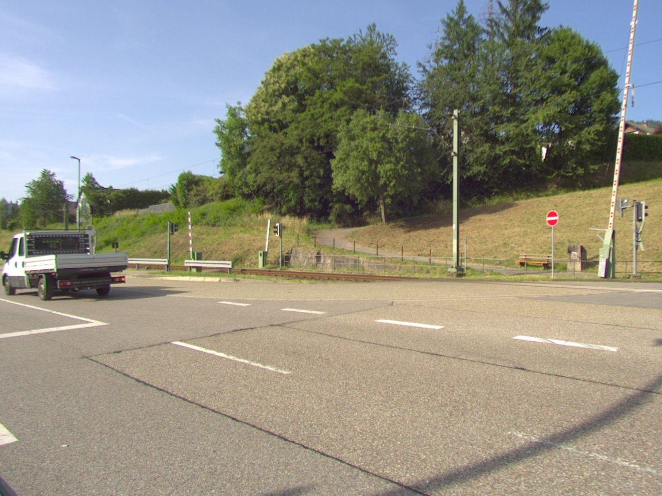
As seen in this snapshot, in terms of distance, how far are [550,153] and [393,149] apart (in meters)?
15.4

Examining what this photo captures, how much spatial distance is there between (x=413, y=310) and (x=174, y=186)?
5957 cm

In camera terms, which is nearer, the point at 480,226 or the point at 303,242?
the point at 480,226

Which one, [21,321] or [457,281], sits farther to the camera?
[457,281]

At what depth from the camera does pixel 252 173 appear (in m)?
45.4

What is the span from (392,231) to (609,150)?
88.4ft

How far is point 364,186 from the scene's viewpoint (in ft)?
109

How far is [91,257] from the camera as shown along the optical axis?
1780 cm

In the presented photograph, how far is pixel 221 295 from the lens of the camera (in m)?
16.2

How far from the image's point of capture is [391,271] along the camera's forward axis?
27.4 meters

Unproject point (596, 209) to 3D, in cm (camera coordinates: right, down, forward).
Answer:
(1807, -253, 3135)

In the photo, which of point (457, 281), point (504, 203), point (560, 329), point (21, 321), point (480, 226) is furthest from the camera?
point (504, 203)

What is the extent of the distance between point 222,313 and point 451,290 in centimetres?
700

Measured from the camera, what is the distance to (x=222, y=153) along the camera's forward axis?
1909 inches

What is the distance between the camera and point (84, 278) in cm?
1511

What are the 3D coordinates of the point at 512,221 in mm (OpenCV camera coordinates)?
(12684, -1817, 32752)

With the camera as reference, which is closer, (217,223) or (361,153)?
(361,153)

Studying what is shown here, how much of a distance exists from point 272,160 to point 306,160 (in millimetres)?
3692

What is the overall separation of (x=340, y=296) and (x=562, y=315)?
21.9 ft

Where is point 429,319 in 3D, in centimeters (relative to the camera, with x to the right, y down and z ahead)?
(202, 141, 966)

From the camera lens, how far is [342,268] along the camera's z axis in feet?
100

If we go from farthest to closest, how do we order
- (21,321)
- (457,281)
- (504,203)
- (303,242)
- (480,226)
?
(504,203), (303,242), (480,226), (457,281), (21,321)

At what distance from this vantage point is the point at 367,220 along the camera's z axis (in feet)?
145
